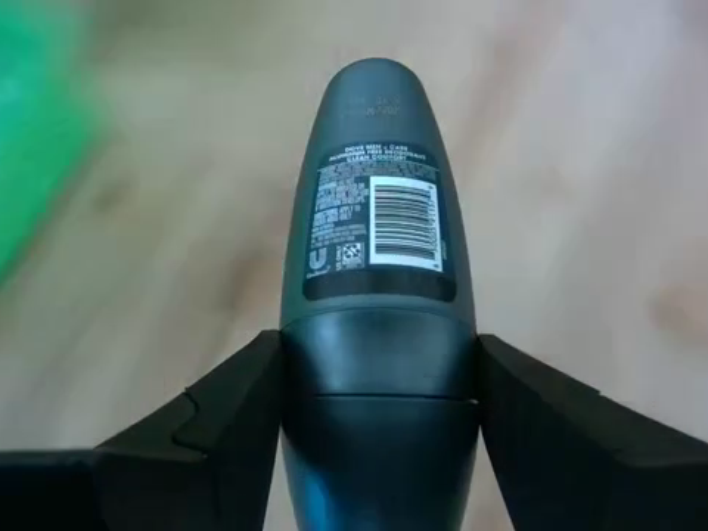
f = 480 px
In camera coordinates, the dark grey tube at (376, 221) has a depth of 0.10 m.
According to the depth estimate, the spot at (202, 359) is 0.19 m from the camera.
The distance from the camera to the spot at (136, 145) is 0.20 m.
